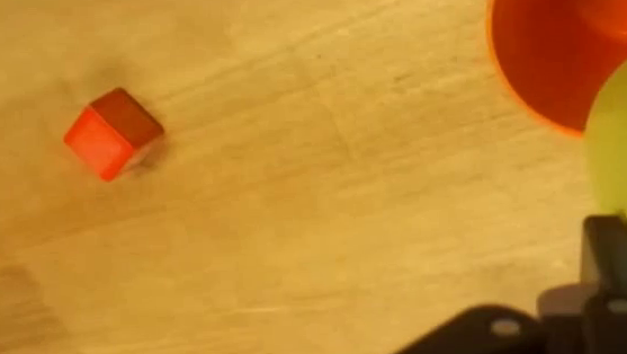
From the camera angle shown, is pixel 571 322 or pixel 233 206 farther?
pixel 233 206

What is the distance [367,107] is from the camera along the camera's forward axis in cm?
44.8

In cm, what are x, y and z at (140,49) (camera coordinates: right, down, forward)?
(-9.7, -7.4, 50.4)

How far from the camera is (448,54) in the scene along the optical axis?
0.411m

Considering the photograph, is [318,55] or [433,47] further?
[318,55]

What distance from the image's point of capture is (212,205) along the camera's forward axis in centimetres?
53.5

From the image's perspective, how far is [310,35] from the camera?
445 mm

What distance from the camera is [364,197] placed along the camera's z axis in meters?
0.477

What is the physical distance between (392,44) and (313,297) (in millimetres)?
183

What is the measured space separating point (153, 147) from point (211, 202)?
0.157 ft

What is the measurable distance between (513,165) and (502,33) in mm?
145

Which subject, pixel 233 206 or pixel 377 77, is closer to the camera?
pixel 377 77

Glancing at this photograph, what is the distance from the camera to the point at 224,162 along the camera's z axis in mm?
513

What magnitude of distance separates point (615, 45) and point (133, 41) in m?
0.281

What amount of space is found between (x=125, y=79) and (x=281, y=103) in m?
0.104

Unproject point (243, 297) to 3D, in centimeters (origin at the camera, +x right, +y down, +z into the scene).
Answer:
(-4.4, 7.8, 55.9)

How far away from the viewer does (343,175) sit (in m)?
0.476

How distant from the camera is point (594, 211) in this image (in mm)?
410

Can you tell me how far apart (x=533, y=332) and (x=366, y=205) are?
362 mm

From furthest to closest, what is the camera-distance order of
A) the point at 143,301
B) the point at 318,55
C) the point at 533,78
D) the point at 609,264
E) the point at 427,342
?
the point at 143,301 > the point at 318,55 > the point at 533,78 > the point at 609,264 > the point at 427,342

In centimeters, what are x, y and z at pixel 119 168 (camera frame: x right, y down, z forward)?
(-11.0, -0.5, 51.5)

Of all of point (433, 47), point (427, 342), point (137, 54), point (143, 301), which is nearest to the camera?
point (427, 342)

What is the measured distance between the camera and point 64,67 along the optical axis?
537 mm
